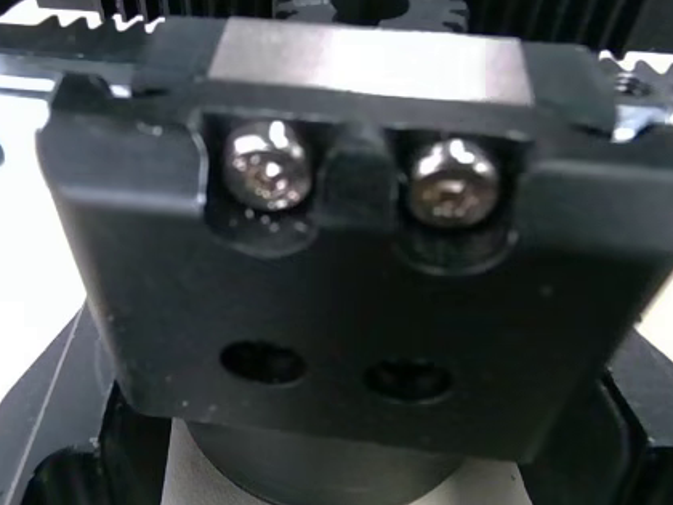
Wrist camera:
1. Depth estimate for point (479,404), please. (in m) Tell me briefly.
Close to 0.05 meters.
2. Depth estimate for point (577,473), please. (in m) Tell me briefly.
Close to 0.07 meters.
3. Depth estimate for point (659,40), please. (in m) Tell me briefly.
Close to 0.06 meters.
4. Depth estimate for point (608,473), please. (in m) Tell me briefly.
Close to 0.06 meters.
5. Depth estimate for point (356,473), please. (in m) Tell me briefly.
Close to 0.07 meters.
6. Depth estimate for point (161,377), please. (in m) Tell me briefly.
Close to 0.05 meters.
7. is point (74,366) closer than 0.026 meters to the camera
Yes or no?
No
